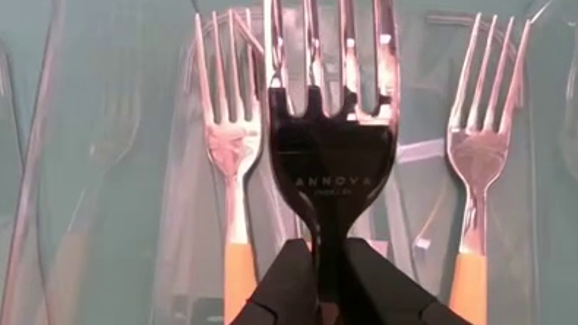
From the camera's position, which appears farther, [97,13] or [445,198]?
[97,13]

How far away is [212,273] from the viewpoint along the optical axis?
189mm

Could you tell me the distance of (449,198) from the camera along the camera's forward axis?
0.637 feet

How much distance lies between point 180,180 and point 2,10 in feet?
0.395

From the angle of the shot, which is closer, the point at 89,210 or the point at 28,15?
the point at 89,210

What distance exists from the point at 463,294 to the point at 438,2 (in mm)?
126

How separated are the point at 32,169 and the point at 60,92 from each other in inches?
1.41

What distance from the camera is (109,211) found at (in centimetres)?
19.7

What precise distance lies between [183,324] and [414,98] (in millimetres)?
133

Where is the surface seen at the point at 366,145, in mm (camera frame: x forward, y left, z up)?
(100, -16, 3)

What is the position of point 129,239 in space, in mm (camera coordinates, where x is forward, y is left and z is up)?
(194, 66, -32)

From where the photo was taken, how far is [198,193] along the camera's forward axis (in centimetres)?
19.7

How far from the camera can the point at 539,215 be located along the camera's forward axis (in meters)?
0.193

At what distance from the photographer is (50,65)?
0.214 meters

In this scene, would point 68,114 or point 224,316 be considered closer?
point 224,316

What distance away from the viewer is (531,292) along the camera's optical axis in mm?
185

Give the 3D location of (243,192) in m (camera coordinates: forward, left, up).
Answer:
(0.194, 0.019, -0.012)

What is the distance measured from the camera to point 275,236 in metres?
0.189

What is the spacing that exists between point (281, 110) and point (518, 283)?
137 millimetres

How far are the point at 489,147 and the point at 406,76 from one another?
0.147 feet

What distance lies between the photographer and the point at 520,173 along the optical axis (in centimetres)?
19.7
